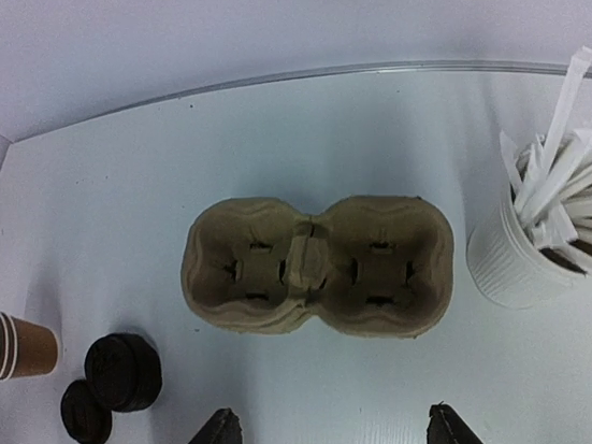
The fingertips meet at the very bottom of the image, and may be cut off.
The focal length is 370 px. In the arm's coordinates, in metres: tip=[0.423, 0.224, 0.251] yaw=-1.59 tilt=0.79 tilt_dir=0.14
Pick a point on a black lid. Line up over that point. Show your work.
Black lid: at (87, 421)
Where the gripper would land: (378, 377)
Offset right in the image ≈ -0.347 m
Offset up in the image ≈ -0.078 m
Image right, in the arm's axes = (cos(yaw), sin(yaw)) = (cos(-1.59), sin(-1.59)) = (-0.019, -1.000)
Image up, in the arm's axes = (-sin(yaw), cos(yaw)) = (1.000, -0.019)
Move = offset right · image right + offset up · image up = -0.347 · (-0.019, -1.000) + (-0.078) · (1.000, -0.019) = (-0.071, 0.348) m
New position = tip + move = (0.423, 0.224) + (-0.071, 0.348) = (0.352, 0.572) m
Length of the move = √((-0.071)² + 0.348²) = 0.355 m
Already lined up (within 0.02 m)? 0.355 ≥ 0.02, so no
